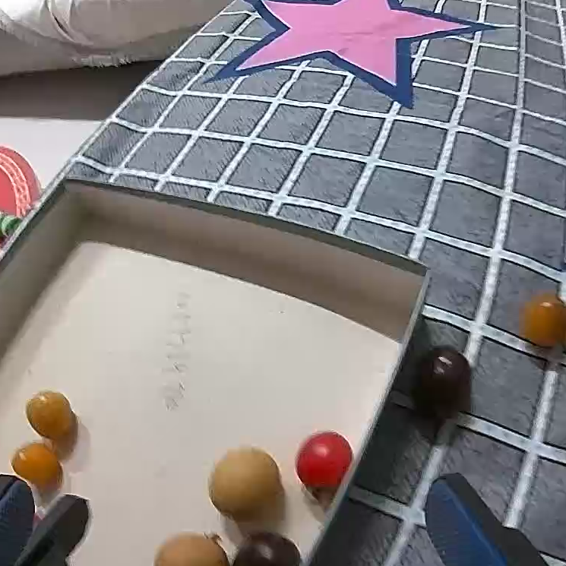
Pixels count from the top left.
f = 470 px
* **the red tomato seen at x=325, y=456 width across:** 0.02 meters
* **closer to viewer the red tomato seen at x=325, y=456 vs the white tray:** the red tomato
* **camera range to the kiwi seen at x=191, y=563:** 0.15 meters
